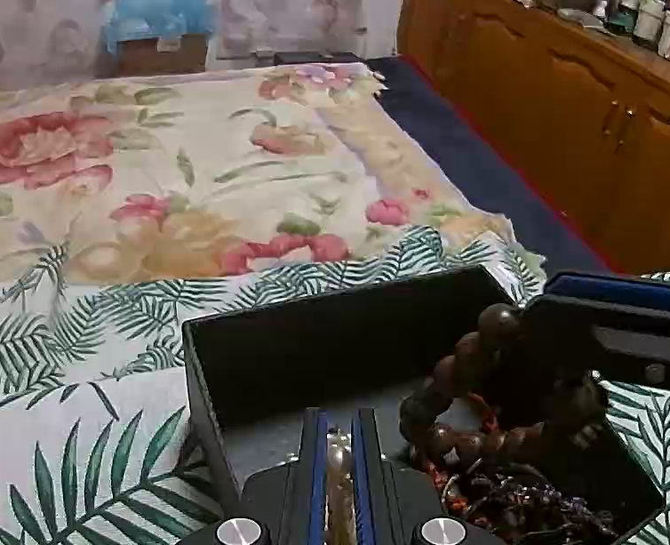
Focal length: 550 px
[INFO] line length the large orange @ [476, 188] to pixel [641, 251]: not in view
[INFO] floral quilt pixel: [129, 164]
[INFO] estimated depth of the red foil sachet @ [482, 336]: red foil sachet not visible
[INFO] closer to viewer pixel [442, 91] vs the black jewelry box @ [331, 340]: the black jewelry box @ [331, 340]
